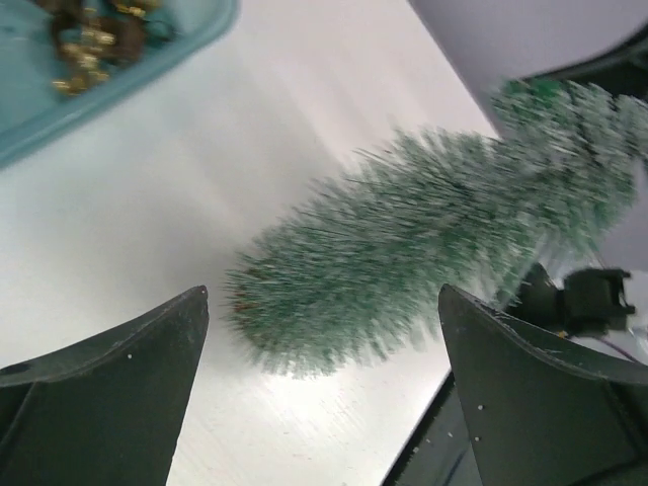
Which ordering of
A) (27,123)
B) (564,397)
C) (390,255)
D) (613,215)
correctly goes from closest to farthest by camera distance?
(564,397), (613,215), (390,255), (27,123)

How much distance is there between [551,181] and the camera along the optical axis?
0.611 ft

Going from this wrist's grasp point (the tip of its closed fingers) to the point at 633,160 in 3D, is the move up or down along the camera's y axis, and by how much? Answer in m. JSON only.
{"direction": "up", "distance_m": 0.054}

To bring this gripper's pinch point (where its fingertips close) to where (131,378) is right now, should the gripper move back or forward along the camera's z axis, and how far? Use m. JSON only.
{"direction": "back", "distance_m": 0.060}

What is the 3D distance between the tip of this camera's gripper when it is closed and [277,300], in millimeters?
166

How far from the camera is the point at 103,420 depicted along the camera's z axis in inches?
3.09

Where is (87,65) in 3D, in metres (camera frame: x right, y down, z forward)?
(-0.218, -0.160, 0.356)

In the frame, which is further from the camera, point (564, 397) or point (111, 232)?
point (111, 232)

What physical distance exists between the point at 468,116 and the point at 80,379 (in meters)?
0.732

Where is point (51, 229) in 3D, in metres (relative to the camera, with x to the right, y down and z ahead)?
(-0.230, -0.010, 0.327)

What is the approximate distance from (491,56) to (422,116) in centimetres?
25.0

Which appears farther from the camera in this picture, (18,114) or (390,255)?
(18,114)

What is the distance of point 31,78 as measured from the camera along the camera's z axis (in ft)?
1.137

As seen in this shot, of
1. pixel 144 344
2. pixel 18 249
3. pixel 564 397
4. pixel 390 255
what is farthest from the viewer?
pixel 18 249

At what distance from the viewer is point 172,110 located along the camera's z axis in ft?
1.348

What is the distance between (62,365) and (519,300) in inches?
25.37

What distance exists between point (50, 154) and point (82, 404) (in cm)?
34.9

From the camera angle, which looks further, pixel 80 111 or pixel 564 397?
pixel 80 111

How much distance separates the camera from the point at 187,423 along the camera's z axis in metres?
0.341

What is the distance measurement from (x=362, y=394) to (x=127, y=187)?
12.83 inches

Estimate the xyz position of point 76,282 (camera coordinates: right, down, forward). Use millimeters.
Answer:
(-209, 35, 326)

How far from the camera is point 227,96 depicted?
0.451 meters

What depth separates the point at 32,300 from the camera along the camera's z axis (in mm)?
308

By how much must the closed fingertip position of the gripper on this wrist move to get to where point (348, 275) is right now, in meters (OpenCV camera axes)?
(0.017, 0.005, 0.110)

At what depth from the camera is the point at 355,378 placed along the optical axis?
0.440 m

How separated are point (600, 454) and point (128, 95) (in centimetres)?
44.3

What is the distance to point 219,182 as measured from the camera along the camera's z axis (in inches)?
16.40
